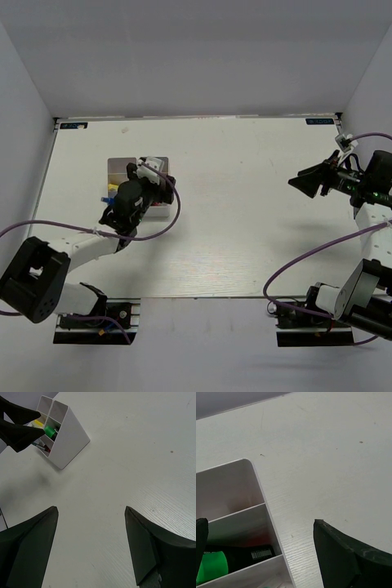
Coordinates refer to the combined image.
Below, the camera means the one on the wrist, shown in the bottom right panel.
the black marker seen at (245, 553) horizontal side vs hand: left
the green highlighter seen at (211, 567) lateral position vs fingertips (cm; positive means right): -5.0
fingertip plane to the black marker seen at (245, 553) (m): 0.016
